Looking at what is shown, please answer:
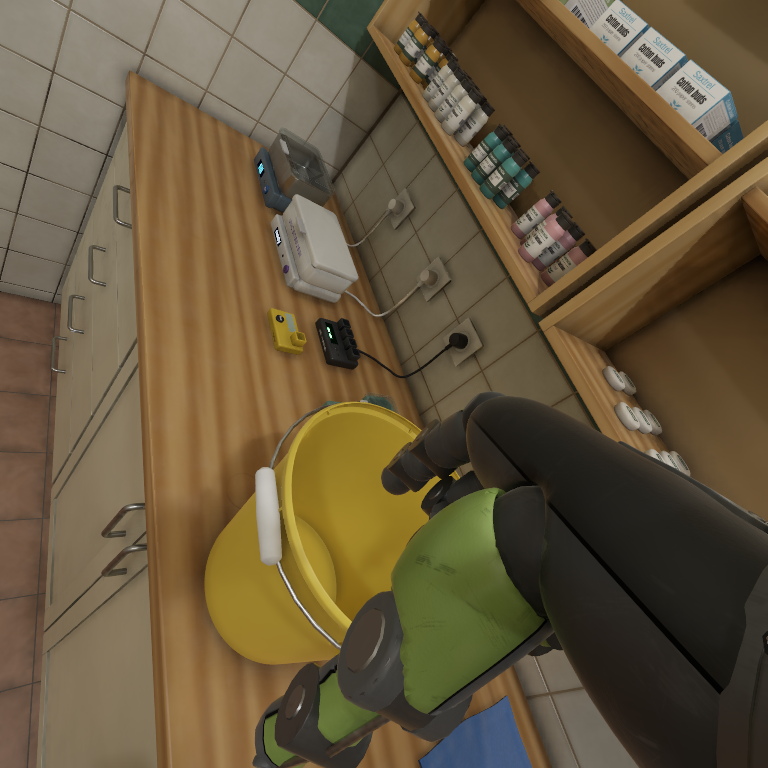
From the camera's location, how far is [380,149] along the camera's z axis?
136.7 cm

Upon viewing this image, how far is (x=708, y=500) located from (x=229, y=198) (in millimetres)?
1181

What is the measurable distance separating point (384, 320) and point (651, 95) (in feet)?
2.514

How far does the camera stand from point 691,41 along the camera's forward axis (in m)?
0.773

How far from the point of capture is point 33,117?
111.8 cm

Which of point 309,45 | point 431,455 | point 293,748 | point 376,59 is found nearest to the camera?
point 293,748

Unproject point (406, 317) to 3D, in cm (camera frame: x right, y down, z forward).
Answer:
(6.0, -17.7, 119.0)

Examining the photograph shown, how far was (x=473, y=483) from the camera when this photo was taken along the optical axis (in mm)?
157

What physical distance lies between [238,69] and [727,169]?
115.0 centimetres

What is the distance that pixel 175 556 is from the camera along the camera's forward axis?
22.25 inches

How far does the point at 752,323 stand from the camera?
2.170 feet

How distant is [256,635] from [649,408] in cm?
67.4

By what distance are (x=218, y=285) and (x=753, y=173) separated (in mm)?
839

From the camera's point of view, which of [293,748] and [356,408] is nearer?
[293,748]

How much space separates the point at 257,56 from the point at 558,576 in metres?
1.430

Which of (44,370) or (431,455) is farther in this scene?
(44,370)

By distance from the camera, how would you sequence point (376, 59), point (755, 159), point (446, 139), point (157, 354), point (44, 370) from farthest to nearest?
point (44, 370) > point (376, 59) > point (446, 139) > point (157, 354) > point (755, 159)

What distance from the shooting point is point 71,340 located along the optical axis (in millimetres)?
1301

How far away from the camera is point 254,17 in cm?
107.9

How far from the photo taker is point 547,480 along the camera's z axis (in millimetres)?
86

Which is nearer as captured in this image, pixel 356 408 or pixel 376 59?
pixel 356 408

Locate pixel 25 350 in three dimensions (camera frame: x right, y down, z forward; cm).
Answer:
(-116.4, -10.9, 145.5)

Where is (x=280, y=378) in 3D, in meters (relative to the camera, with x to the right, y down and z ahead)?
(-0.198, -0.011, 0.859)
